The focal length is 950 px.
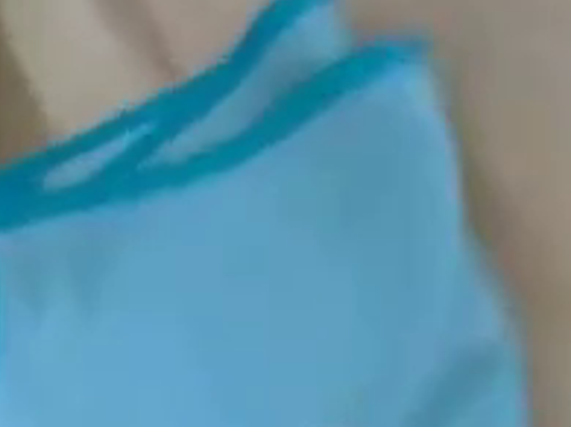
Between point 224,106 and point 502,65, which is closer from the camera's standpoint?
point 502,65

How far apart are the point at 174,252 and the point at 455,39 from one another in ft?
0.291

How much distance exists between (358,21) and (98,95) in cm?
8.7

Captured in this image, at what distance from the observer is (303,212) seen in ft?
0.757

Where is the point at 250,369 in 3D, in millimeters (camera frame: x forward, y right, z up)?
(229, -9, -38)

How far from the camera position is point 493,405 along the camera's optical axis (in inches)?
7.61

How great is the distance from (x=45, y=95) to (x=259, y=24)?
0.270ft

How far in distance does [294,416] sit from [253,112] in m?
0.078

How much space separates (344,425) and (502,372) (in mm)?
38

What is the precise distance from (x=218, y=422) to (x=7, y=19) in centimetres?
16.2

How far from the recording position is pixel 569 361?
0.188 metres

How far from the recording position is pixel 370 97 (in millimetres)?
227

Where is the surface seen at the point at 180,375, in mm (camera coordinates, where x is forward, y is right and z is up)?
(241, -27, -42)

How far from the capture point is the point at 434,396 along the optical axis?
201mm

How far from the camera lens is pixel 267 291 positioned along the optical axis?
9.10 inches

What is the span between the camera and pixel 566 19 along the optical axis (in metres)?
0.204

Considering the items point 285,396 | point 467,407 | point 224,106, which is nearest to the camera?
point 467,407

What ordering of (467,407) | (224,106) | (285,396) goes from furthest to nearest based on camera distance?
(224,106)
(285,396)
(467,407)

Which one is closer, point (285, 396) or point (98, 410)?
point (285, 396)

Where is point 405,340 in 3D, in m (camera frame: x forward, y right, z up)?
(0.207, 0.025, -0.028)

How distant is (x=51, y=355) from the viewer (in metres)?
0.271

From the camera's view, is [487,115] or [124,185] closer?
[487,115]

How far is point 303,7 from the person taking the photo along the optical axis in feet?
0.798
